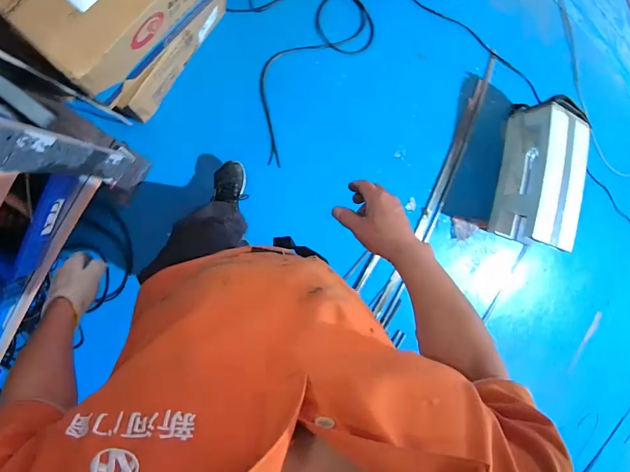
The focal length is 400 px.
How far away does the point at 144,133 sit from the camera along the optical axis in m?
1.160

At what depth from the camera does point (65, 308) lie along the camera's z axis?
1.585 ft

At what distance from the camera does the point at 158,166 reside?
1.203 m

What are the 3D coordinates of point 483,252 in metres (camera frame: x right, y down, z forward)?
(0.704, 0.089, 1.559)

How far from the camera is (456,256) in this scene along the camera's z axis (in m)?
1.526

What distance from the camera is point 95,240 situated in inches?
44.18

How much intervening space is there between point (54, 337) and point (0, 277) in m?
0.522

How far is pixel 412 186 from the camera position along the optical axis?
4.659 feet

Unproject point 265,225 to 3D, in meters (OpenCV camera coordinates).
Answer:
(-0.163, -0.034, 1.317)

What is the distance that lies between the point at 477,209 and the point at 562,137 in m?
0.447

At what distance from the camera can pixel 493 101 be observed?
57.32 inches

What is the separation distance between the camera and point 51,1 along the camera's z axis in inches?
23.24

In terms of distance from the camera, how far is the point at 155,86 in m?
1.019

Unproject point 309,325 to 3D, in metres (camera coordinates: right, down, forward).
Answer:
(-0.002, 0.068, 0.300)
